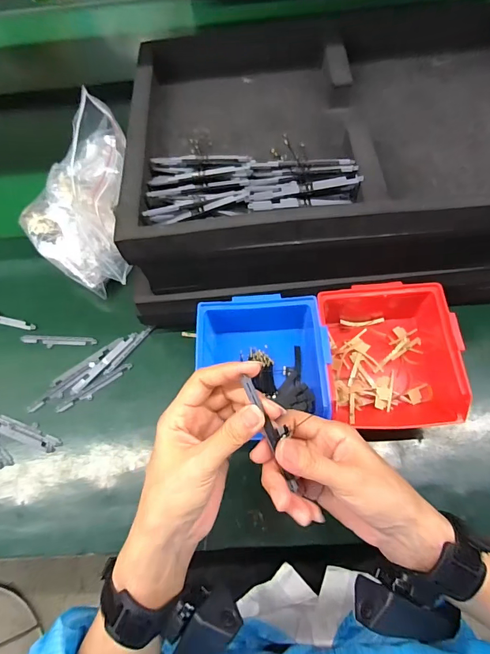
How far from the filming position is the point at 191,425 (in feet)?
0.857

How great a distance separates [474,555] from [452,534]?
0.056ft

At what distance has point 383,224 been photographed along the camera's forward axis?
0.310 meters

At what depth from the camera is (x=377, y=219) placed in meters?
0.306

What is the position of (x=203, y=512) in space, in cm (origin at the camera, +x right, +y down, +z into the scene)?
(-2.9, 13.1, 25.5)

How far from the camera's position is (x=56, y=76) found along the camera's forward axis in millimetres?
1258

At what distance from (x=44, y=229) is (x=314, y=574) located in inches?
20.89

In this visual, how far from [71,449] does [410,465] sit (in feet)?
1.145

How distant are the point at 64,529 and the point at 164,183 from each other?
34.5 cm

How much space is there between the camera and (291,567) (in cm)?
46.6

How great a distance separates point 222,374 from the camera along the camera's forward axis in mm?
248

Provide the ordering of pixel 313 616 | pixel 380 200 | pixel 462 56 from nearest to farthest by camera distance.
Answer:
pixel 380 200 → pixel 313 616 → pixel 462 56

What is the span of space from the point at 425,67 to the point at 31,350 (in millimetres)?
542

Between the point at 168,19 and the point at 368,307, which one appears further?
the point at 168,19

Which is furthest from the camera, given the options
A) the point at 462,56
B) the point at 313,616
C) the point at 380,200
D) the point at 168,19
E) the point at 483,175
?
the point at 168,19

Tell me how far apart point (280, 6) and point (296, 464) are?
3.157 feet

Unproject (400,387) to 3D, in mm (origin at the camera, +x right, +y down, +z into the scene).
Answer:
(165, 65, 394)

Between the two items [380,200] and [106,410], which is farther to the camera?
[106,410]

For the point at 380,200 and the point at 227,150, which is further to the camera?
the point at 227,150

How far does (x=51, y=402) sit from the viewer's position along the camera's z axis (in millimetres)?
407

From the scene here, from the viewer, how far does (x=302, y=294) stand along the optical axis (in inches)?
14.75

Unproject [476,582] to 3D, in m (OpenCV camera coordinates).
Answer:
(0.155, 0.172, 0.245)

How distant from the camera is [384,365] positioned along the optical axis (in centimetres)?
39.9
